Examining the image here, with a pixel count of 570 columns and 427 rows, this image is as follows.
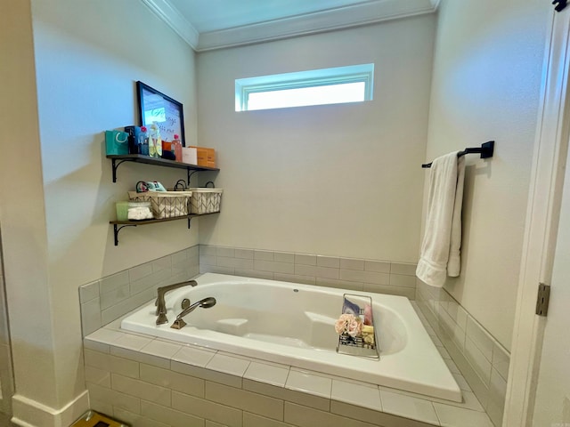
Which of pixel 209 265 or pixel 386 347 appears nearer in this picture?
pixel 386 347

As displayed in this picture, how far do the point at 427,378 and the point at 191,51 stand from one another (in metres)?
2.74

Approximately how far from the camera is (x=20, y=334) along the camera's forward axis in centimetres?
122

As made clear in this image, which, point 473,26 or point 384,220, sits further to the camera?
point 384,220

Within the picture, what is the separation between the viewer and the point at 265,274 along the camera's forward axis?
2.05m

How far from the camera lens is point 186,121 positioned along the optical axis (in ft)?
6.53

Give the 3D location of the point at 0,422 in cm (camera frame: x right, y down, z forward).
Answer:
(-164, 121, 133)

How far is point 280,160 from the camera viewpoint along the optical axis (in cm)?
194

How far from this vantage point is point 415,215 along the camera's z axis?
5.66ft

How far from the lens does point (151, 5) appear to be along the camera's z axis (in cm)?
157

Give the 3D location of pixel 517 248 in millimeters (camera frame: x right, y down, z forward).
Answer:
(749, 114, 746)

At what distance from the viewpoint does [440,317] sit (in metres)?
1.30

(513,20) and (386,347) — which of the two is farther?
(386,347)

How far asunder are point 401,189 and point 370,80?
2.96ft

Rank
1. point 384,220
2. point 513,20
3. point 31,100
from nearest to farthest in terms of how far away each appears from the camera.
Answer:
1. point 513,20
2. point 31,100
3. point 384,220

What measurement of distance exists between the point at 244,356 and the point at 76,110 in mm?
1503

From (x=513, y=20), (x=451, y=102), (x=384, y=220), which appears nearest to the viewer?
(x=513, y=20)

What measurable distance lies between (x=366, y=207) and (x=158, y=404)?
5.68 ft

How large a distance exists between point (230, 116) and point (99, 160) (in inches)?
42.3

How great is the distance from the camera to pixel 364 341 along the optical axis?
1.27m

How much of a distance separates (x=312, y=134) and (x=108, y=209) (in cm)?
149

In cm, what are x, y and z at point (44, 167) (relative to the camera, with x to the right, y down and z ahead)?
(-112, -21, 108)

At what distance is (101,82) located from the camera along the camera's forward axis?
130cm
